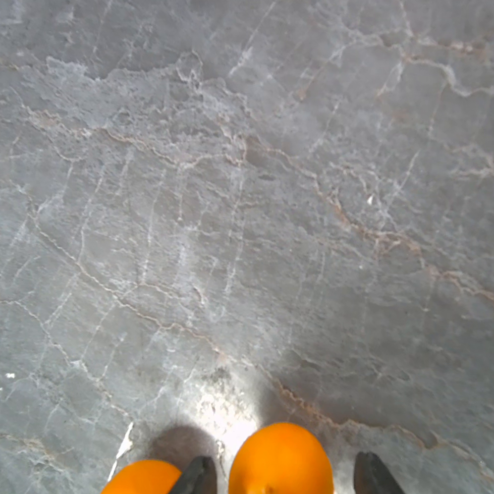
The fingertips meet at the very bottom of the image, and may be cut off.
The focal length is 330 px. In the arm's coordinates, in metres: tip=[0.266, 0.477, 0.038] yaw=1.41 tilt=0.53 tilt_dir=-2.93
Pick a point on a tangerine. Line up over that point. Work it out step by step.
Tangerine: at (282, 471)
Spot straight below the gripper: (286, 472)
Gap right in the image ≈ -0.001 m
Gap up in the image ≈ 0.001 m
Image right, in the arm's axes = (cos(yaw), sin(yaw)) = (cos(1.41), sin(1.41)) = (0.160, 0.987)
Image up, in the arm's axes = (-sin(yaw), cos(yaw)) = (-0.987, 0.160)
Move = gap right × image right + gap up × image up = -0.001 × (0.160, 0.987) + 0.001 × (-0.987, 0.160) = (-0.001, -0.001) m
Goal = tip + move = (0.266, 0.477) + (-0.001, -0.001) = (0.265, 0.476) m
Length of the move = √((-0.001)² + (-0.001)²) = 0.001 m
Lined up to begin with (within 0.02 m)? 0.001 < 0.02, so yes
